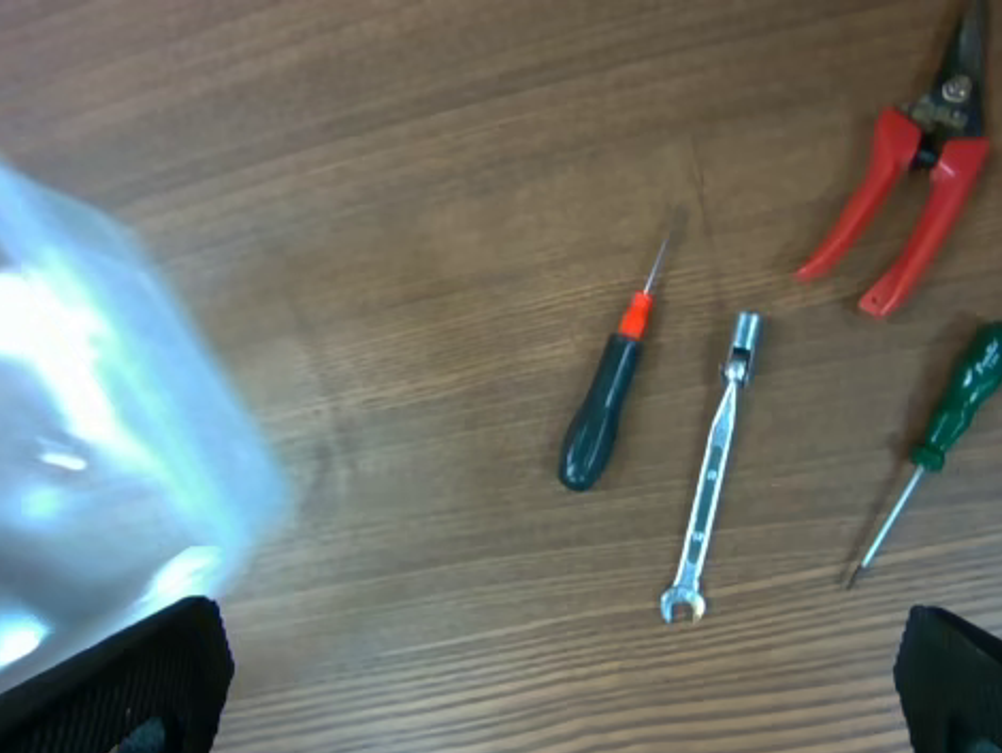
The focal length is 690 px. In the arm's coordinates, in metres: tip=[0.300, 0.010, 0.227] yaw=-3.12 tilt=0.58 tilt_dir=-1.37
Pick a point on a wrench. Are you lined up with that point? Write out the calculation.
Wrench: pixel (683, 594)
Where the gripper would land: (621, 523)
Offset right in the image ≈ 0.028 m
Offset up in the image ≈ -0.032 m
Image right, in the arm's axes = (cos(yaw), sin(yaw)) = (cos(-3.12), sin(-3.12)) = (-1.000, -0.022)
Image up, in the arm's axes = (-sin(yaw), cos(yaw)) = (0.022, -1.000)
Move = offset right × image right + offset up × image up = 0.028 × (-1.000, -0.022) + (-0.032) × (0.022, -1.000) = (-0.029, 0.031) m
Goal = tip + move = (0.300, 0.010) + (-0.029, 0.031) = (0.271, 0.041) m
Length of the move = √((-0.029)² + 0.031²) = 0.042 m
Lined up (within 0.02 m)? 0.042 ≥ 0.02, so no
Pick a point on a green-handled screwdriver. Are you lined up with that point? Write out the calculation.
Green-handled screwdriver: pixel (981, 365)
Where the gripper would land: (621, 523)
Offset right in the image ≈ 0.160 m
Offset up in the image ≈ 0.072 m
Image right, in the arm's axes = (cos(yaw), sin(yaw)) = (cos(-3.12), sin(-3.12)) = (-1.000, -0.022)
Image up, in the arm's axes = (-sin(yaw), cos(yaw)) = (0.022, -1.000)
Move = offset right × image right + offset up × image up = 0.160 × (-1.000, -0.022) + 0.072 × (0.022, -1.000) = (-0.158, -0.076) m
Goal = tip + move = (0.300, 0.010) + (-0.158, -0.076) = (0.142, -0.066) m
Length of the move = √((-0.158)² + (-0.076)²) = 0.175 m
Lined up (within 0.02 m)? 0.175 ≥ 0.02, so no
